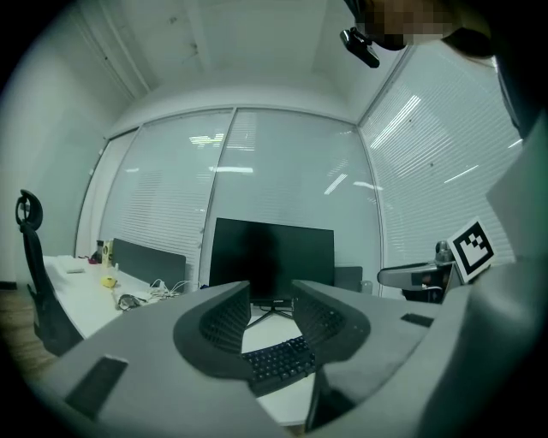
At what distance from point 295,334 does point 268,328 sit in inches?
4.57

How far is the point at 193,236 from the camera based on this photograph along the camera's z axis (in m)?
0.756

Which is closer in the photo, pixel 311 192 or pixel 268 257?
pixel 268 257

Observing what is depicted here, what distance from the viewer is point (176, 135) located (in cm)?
94.2

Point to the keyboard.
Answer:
[278,360]

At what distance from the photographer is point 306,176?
2.920ft

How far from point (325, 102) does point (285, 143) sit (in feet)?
3.015

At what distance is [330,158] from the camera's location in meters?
0.945

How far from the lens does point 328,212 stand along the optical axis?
83.8cm

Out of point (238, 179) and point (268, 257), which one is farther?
point (238, 179)

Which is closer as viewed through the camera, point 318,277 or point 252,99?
point 318,277

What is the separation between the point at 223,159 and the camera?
0.887 meters

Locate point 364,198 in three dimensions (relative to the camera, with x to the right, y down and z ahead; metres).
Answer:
(0.700, -0.162, 0.885)

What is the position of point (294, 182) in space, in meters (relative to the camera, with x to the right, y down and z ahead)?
(0.142, -0.251, 0.872)

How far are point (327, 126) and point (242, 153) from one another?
2.835ft

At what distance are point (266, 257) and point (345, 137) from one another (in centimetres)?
127.6

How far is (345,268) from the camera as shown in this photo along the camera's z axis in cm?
70.6

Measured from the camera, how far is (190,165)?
0.869 metres
